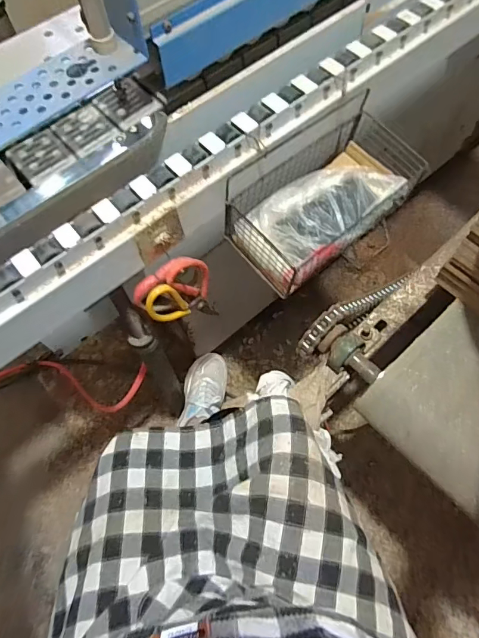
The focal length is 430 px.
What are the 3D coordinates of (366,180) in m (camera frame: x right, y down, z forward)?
(0.194, -0.212, 0.659)

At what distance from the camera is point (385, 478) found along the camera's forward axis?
1.209 metres

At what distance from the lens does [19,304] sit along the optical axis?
45.8 centimetres

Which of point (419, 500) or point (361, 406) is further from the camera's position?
point (419, 500)

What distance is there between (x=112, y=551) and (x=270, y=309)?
96.7cm

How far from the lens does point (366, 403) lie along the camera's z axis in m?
0.616

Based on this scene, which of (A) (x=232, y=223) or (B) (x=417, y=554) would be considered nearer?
(A) (x=232, y=223)

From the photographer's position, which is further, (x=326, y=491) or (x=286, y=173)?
(x=286, y=173)

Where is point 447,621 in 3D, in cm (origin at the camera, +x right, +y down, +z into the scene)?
(52.3, 76.2, 108.4)

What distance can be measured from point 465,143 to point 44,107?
1.516 metres

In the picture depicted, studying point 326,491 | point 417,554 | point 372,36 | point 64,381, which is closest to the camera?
point 326,491

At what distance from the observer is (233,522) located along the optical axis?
1.733 ft

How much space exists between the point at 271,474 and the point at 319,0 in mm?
632

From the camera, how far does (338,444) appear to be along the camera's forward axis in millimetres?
1239

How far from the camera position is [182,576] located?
526mm

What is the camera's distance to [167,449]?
0.619 metres

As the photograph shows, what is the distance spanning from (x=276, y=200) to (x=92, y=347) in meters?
0.953

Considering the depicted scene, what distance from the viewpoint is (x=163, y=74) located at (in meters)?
0.493

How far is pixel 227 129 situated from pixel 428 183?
1350mm

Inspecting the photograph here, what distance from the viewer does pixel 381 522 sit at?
1171 mm

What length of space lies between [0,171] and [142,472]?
1.365 ft

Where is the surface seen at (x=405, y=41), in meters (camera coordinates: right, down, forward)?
(0.233, -0.390, 0.604)

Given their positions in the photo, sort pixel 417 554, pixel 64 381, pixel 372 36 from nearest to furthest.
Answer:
pixel 372 36
pixel 417 554
pixel 64 381
